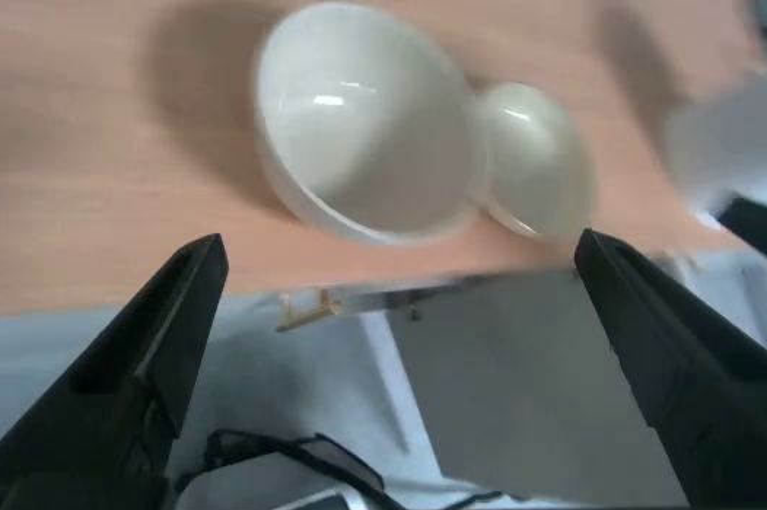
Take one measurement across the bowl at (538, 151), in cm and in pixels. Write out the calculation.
Actual span ≈ 13.5 cm
Edge pixels: (534, 87), (544, 237)
Apparent span = sqrt((544 - 534)^2 + (237 - 87)^2) = 150 px
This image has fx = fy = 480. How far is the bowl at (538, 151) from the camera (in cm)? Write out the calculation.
Distance = focal length * actual span / apparent span = 480 * 13.5 / 150 = 43.2 cm
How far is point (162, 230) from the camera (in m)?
0.25
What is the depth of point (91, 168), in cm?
23.9
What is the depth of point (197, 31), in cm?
29.5
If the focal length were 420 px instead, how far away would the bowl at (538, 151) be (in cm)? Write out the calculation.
Distance = focal length * actual span / apparent span = 420 * 13.5 / 150 = 37.8 cm
